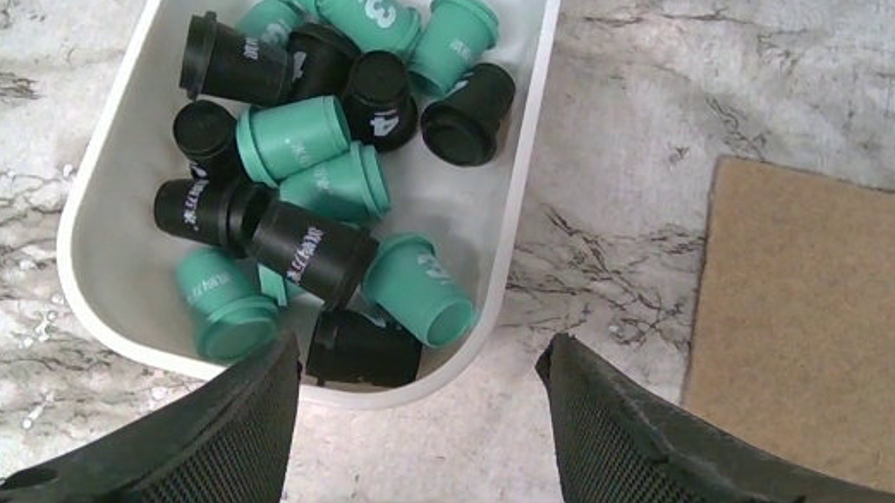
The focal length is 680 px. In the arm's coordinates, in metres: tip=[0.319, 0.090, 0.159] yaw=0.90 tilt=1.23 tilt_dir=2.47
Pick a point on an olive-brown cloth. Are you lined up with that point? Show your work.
Olive-brown cloth: pixel (813, 304)
Going straight down, the gripper lands at: (423, 436)
Error right in the picture ≈ 0.174 m
Error up in the picture ≈ 0.055 m
Picture right, in the arm's axes = (cos(yaw), sin(yaw)) = (cos(0.90), sin(0.90)) = (0.622, 0.783)
Picture up, in the arm's axes = (-sin(yaw), cos(yaw)) = (-0.783, 0.622)
Move = error right × picture right + error up × picture up = 0.174 × (0.622, 0.783) + 0.055 × (-0.783, 0.622) = (0.065, 0.170) m
Goal = tip + move = (0.319, 0.090) + (0.065, 0.170) = (0.384, 0.260) m
Length of the move = √(0.065² + 0.170²) = 0.182 m
Lined up (within 0.02 m)? 0.182 ≥ 0.02, so no
